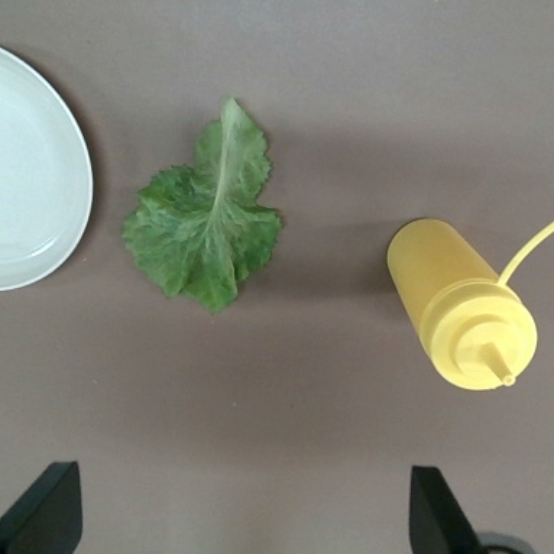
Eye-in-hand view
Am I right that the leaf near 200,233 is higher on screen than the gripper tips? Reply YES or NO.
YES.
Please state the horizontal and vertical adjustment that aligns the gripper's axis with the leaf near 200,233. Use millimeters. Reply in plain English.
The alignment correction needed for the leaf near 200,233 in the tool frame is 57 millimeters left and 60 millimeters up.
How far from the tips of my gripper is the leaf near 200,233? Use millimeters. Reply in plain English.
From the fingertips, the distance to the leaf near 200,233 comes to 309 millimeters.
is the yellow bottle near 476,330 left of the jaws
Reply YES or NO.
NO.
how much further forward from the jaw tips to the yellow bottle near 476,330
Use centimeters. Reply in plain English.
Ignoring sideways offset, the yellow bottle near 476,330 is ahead of the fingertips along the gripper's axis by 14.8 centimeters.
